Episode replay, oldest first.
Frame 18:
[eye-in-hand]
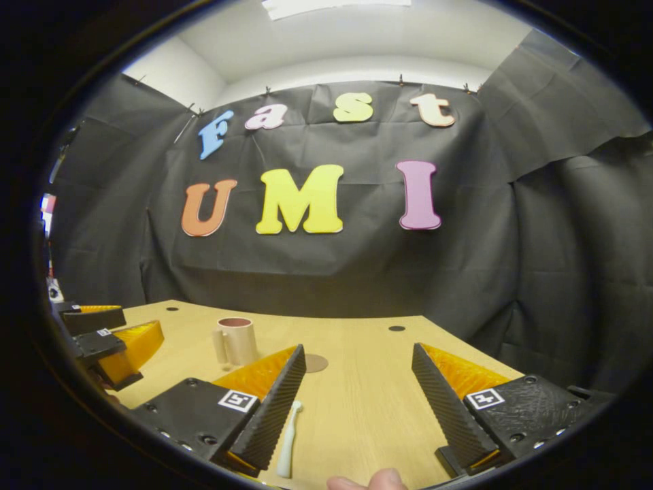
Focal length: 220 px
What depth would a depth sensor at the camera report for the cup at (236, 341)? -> About 34.9cm.
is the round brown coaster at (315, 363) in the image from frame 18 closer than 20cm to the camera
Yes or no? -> No.
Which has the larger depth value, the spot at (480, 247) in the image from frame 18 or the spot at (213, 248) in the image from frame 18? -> The spot at (213, 248) in the image from frame 18.
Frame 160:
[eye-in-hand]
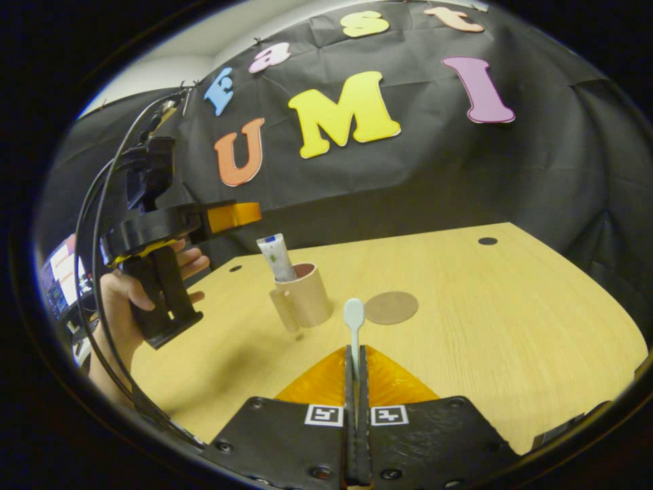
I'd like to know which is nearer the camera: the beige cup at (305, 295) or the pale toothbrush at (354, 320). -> The pale toothbrush.
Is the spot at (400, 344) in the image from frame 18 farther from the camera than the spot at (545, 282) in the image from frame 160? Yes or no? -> Yes.
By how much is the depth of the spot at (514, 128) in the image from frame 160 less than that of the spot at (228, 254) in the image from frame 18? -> 49.2cm.
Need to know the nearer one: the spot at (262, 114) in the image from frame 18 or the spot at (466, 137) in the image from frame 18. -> The spot at (466, 137) in the image from frame 18.
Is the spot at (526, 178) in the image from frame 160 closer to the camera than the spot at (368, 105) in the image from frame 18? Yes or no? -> Yes.
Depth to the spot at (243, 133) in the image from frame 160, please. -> About 80.9cm.
